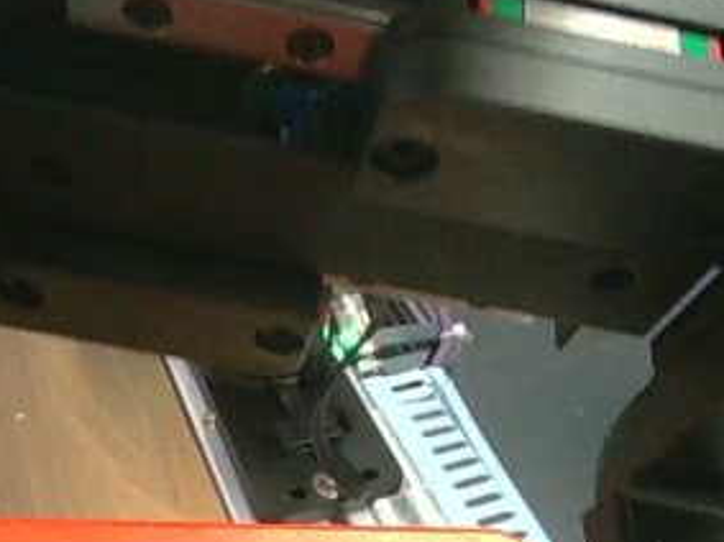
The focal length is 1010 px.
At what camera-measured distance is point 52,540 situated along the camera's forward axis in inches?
3.21

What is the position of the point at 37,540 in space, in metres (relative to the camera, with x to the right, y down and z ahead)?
(-0.028, 0.023, 0.081)

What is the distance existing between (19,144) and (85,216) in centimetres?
1.6

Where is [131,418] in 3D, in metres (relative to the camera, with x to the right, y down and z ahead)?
(-0.113, 0.072, 0.477)

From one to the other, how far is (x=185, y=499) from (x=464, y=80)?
14.46 inches

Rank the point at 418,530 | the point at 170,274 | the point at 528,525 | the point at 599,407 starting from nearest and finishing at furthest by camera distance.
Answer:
the point at 418,530, the point at 170,274, the point at 528,525, the point at 599,407

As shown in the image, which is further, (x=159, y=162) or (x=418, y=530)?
(x=159, y=162)

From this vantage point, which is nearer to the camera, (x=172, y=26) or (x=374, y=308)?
(x=172, y=26)

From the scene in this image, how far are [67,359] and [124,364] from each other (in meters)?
0.029

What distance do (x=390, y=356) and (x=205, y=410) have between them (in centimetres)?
10.4

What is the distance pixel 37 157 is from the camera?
0.426 ft

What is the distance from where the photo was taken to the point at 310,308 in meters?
0.148

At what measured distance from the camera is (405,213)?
137 millimetres

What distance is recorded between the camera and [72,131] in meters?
0.125

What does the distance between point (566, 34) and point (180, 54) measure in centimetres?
4.6

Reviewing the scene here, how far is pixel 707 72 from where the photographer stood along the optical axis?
4.80 inches

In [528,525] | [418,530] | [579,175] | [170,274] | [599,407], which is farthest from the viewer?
[599,407]

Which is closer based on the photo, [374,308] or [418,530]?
[418,530]

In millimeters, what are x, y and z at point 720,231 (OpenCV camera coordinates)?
(42, -4, 127)

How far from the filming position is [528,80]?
11.3 cm

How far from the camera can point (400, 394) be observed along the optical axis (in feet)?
1.680

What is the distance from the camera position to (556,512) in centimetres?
46.7
